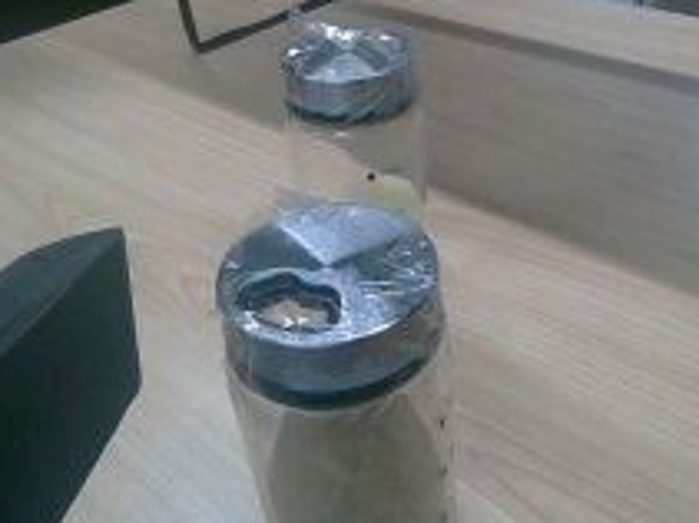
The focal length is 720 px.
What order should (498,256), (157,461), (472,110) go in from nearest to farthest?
1. (157,461)
2. (498,256)
3. (472,110)

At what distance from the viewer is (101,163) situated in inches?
18.41

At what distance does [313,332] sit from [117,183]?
301 millimetres

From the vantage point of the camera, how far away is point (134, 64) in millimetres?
614

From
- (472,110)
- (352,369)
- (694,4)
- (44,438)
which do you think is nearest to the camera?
(44,438)

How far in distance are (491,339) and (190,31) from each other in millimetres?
437

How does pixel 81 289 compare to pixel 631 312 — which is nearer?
pixel 81 289

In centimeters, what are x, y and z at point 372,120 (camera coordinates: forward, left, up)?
(30.6, -1.0, 6.1)

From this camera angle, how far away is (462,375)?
309mm

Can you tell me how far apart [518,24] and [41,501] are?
2.040 feet

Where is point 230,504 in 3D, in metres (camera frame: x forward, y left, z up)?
(0.272, 0.043, -0.088)

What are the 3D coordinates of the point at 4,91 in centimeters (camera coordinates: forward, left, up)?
(59.3, 27.8, 13.9)

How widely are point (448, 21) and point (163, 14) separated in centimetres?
29.0

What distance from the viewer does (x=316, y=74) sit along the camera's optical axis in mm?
300

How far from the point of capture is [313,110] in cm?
30.8

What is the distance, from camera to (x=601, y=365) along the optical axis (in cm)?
30.5

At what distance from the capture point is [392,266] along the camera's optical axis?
0.192 meters

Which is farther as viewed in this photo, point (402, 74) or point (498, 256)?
point (498, 256)

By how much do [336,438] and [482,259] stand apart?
19.4 centimetres

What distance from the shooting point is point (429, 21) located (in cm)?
64.2

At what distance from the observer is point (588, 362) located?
30.8 cm

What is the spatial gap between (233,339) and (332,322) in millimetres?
27

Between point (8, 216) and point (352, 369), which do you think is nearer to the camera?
point (352, 369)
